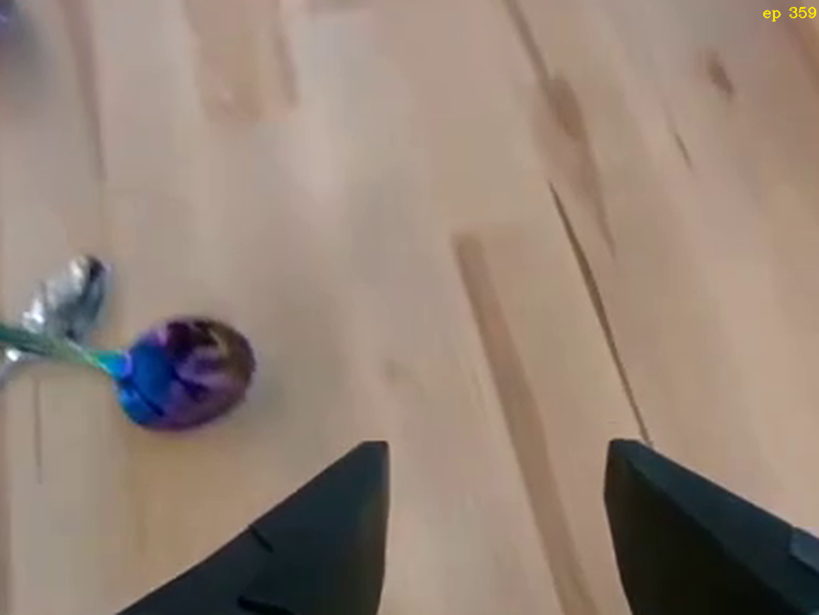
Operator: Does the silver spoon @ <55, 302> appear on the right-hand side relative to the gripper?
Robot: no
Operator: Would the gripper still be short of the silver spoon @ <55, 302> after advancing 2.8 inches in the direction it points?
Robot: yes
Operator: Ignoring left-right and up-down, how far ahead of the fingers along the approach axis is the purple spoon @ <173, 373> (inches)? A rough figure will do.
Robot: 5 inches
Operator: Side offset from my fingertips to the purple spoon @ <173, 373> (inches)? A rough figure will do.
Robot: 4 inches to the left
